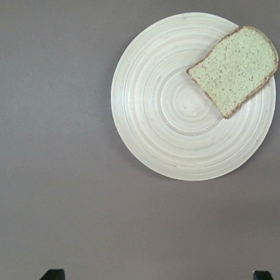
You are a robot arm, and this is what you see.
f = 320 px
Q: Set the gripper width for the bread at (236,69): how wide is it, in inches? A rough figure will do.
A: 6 inches
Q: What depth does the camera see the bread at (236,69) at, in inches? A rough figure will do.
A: 22 inches
